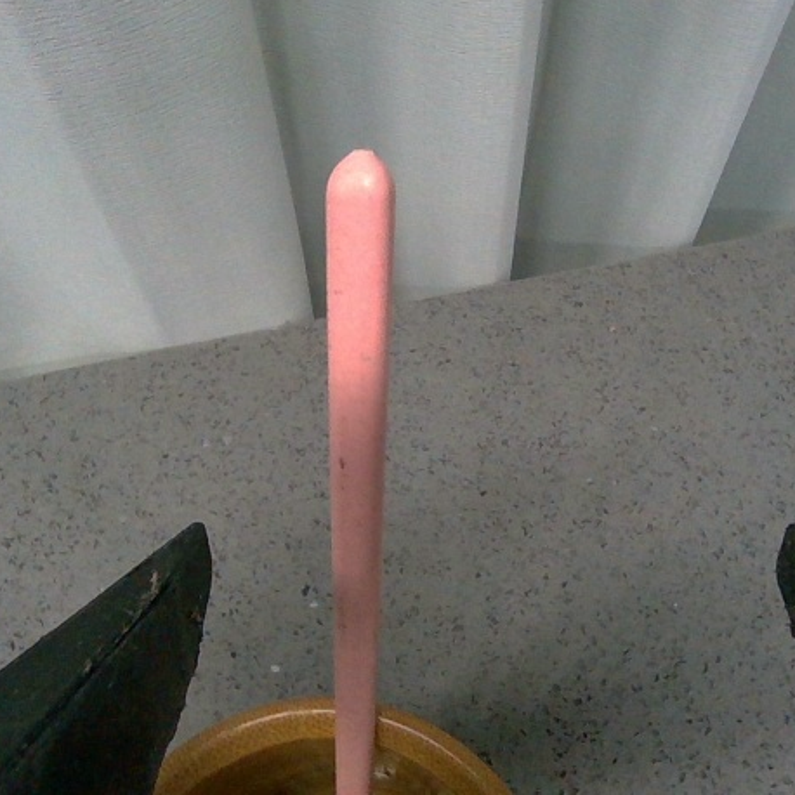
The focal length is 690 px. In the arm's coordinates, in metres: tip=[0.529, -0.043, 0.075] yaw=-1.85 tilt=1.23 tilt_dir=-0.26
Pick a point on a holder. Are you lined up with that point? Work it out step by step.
Holder: pixel (304, 759)
Going straight down, the gripper lands at: (467, 781)
Gap right in the image: about -0.031 m
Gap up in the image: about -0.019 m (measured parallel to the ground, though from here the point appears above the landing spot)
Image right, in the arm's axes = (cos(yaw), sin(yaw)) = (cos(-1.85), sin(-1.85)) = (-0.276, -0.961)
Image up, in the arm's axes = (-sin(yaw), cos(yaw)) = (0.961, -0.276)
Move = gap right * image right + gap up * image up = -0.031 * (-0.276, -0.961) + (-0.019) * (0.961, -0.276) = (-0.010, 0.035) m
New position = tip + move = (0.529, -0.043) + (-0.010, 0.035) = (0.519, -0.008) m
Length of the move = sqrt((-0.010)^2 + 0.035^2) = 0.036 m
Lined up (within 0.02 m)? 0.036 >= 0.02, so no
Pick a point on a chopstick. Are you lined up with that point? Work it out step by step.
Chopstick: pixel (358, 450)
Going straight down, the gripper lands at: (467, 781)
Gap right in the image: about -0.016 m
Gap up in the image: about 0.004 m
Image right, in the arm's axes = (cos(yaw), sin(yaw)) = (cos(-1.85), sin(-1.85)) = (-0.276, -0.961)
Image up, in the arm's axes = (-sin(yaw), cos(yaw)) = (0.961, -0.276)
Move = gap right * image right + gap up * image up = -0.016 * (-0.276, -0.961) + 0.004 * (0.961, -0.276) = (0.008, 0.014) m
New position = tip + move = (0.529, -0.043) + (0.008, 0.014) = (0.537, -0.029) m
Length of the move = sqrt(0.008^2 + 0.014^2) = 0.016 m
Lined up (within 0.02 m)? 0.016 < 0.02, so yes
